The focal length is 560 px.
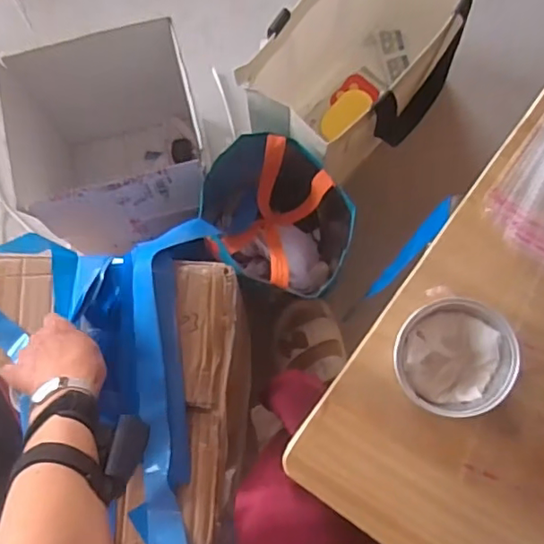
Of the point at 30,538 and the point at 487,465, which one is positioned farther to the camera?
the point at 487,465

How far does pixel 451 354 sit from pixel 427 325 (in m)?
0.031

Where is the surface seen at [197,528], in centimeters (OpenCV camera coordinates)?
(-8.5, 29.1, 59.9)

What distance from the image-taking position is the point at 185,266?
2.216 ft

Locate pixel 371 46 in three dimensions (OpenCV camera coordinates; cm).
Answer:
(17.6, -39.8, 109.7)

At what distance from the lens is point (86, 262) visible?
688mm

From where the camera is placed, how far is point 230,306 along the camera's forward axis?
2.174ft

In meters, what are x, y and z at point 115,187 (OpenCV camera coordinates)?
(-0.215, -0.111, 0.780)

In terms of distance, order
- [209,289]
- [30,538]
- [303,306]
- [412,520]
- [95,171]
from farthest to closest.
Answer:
[95,171], [303,306], [209,289], [412,520], [30,538]

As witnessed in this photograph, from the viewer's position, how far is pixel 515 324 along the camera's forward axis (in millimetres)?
433

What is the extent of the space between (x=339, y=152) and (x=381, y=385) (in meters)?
0.511

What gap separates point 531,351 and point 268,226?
52.3 cm

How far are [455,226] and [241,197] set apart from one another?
0.515 meters

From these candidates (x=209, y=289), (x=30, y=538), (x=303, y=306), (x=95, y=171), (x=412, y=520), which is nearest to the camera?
(x=30, y=538)

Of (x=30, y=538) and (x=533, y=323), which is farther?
(x=533, y=323)

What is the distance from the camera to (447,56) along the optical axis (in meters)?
0.873

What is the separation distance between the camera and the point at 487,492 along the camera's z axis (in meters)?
0.407

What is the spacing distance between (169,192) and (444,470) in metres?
0.551

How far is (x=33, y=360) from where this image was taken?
537 mm

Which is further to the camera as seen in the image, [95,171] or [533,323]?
[95,171]

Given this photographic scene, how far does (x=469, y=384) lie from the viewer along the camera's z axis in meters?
0.408

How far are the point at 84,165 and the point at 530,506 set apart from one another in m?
0.951

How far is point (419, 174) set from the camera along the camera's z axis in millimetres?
1010
